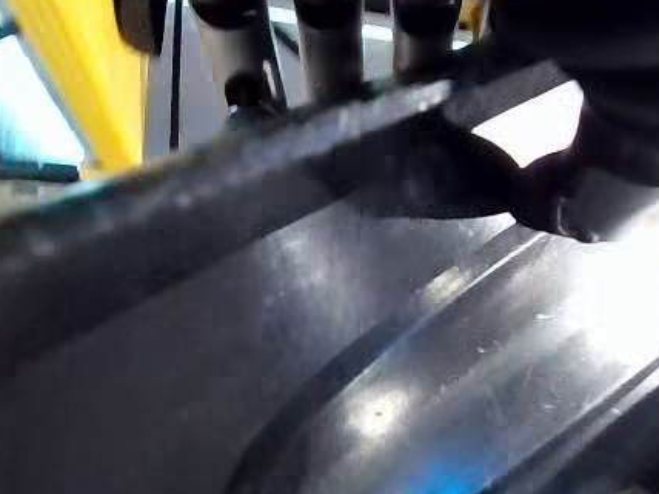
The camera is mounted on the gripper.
How far into the scene is the spot at pixel (217,471), counting from the camera?
(A) 2.7 in
(B) 1.8 in
(C) 3.9 in
(D) 1.2 in
Answer: (C)
Which of the spot at pixel (362,308) and the spot at pixel (647,420) is at the greater distance from the camera?
(A) the spot at pixel (362,308)
(B) the spot at pixel (647,420)
Answer: (B)
Checking: how far is the spot at pixel (217,471) from the spot at pixel (447,380)?
(A) 0.9 in
(B) 0.6 in
(C) 2.6 in
(D) 1.6 in
Answer: (C)
The spot at pixel (322,402) from the spot at pixel (302,368), distance?
(A) 0.5 in
(B) 4.9 in
(C) 1.1 in
(D) 2.3 in
Answer: (A)
